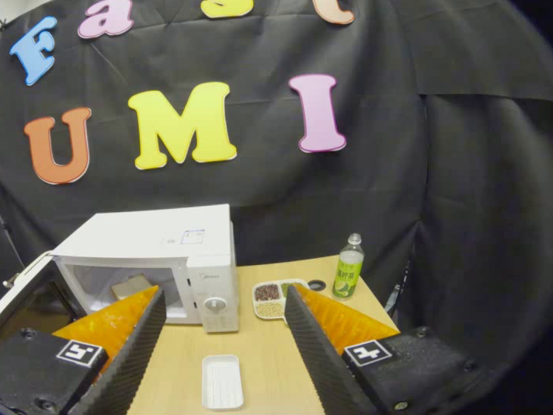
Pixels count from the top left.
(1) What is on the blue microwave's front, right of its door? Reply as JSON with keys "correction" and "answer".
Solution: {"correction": "The microwave is white, not blue.", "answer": "a round knob"}
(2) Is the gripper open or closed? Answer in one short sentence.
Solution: The gripper is open.
(3) What's the camera depth reading for the white tray at 222,381?
Solution: 14.0in
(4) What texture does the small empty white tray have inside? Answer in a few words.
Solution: Raised parallel ridges
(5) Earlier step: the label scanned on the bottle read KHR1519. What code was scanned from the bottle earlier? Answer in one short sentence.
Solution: The code scanned from the bottle was KHR1519.
